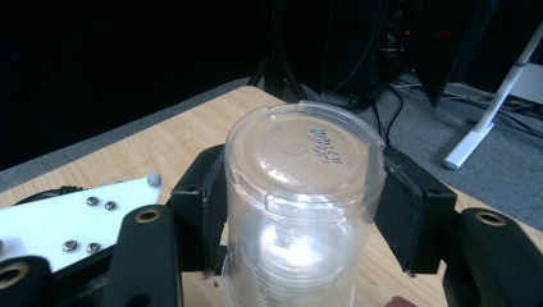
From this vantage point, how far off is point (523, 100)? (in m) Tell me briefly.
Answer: The depth is 1.60 metres.
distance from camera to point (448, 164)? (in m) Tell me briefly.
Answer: Roughly 1.27 metres from the viewpoint.
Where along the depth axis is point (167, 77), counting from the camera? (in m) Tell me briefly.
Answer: The camera is 1.27 metres from point (167, 77).
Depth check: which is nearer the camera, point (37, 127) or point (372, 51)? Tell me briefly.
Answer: That's point (37, 127).
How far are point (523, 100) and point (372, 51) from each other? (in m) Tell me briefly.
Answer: It's about 1.00 metres.
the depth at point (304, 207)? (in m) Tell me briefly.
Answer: That's 0.07 metres.
